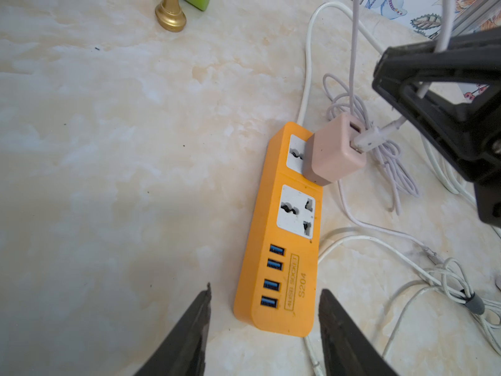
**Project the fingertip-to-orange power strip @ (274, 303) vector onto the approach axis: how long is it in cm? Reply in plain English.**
The axial distance from the jaws to the orange power strip is 2.6 centimeters.

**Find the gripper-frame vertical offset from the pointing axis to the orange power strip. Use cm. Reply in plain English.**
In the gripper frame, the vertical correction needed to align with the orange power strip is 3.8 centimeters down.

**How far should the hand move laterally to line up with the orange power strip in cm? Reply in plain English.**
The left/right displacement of the orange power strip relative to the tool tip is 0.5 centimeters to the right.

